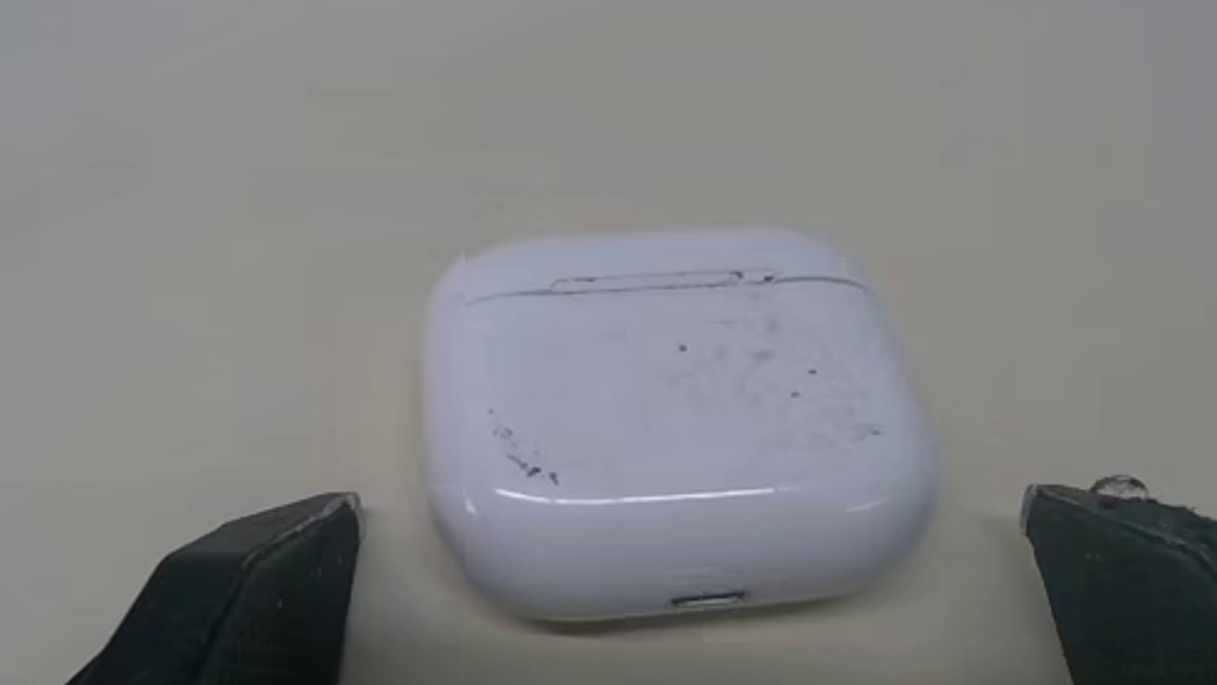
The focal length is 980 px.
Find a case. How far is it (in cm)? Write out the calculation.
Position in the image: (676, 421)
Edges: (426, 438), (917, 408)
Size in pixels = √((917 − 426)² + (438 − 408)²) = 492 px
Physical size ≈ 4.7 cm
Distance from the camera = focal length × physical size ÷ size in pixels = 980 × 4.7 ÷ 492 = 9.4 cm
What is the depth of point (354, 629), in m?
0.098
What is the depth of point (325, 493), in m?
0.103
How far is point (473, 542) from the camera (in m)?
0.087
